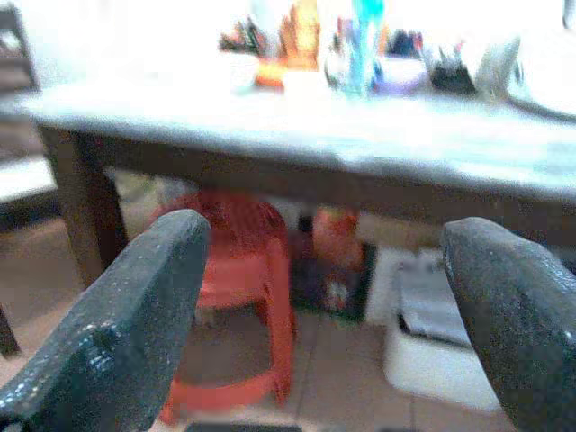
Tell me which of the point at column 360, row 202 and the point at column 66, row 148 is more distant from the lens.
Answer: The point at column 66, row 148.
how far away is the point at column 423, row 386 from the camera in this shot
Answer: About 35.5 in.
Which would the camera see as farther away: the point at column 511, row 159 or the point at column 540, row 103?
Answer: The point at column 540, row 103.
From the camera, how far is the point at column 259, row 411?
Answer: About 34.4 in.
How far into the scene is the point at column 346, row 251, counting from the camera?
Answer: About 42.7 in.
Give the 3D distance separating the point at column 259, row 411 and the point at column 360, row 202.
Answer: About 25.7 in.
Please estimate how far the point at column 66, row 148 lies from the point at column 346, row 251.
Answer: About 30.0 in.
